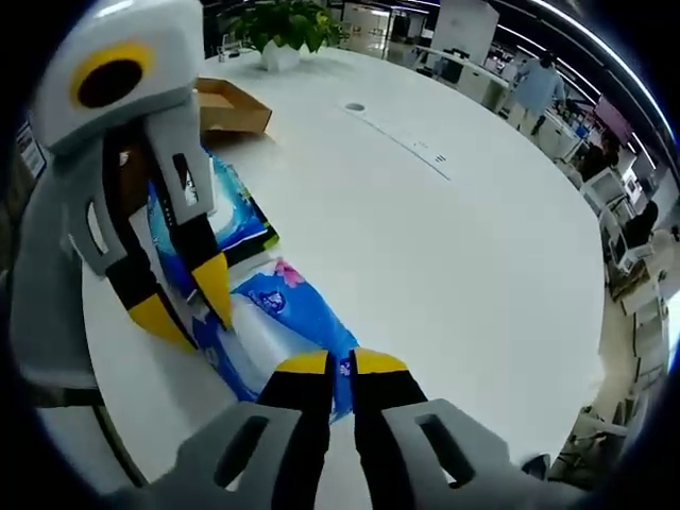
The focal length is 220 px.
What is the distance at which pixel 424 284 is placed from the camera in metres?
0.211

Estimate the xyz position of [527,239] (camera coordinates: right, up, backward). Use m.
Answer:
(0.289, 0.018, -0.259)

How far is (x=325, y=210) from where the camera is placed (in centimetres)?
24.7

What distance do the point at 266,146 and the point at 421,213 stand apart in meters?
0.248

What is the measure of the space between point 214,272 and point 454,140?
462 millimetres

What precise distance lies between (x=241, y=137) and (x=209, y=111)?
0.110 metres

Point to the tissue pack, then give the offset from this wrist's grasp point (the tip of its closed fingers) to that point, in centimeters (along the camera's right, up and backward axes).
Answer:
(282,329), offset (-4.8, 0.7, -0.3)

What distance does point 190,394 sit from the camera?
0.446ft

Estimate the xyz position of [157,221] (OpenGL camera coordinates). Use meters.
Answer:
(-0.203, 0.033, -0.185)

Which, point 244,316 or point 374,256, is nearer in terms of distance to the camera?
point 244,316

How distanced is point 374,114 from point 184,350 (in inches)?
19.07

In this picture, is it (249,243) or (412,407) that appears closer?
(412,407)

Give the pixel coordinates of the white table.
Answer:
[446,244]

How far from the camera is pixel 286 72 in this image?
543 millimetres

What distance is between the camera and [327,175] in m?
0.277

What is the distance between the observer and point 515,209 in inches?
11.40

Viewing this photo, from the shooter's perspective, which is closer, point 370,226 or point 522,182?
point 370,226

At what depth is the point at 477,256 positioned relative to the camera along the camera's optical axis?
0.233 meters

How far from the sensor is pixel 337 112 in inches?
14.95

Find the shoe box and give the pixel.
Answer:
(228, 106)
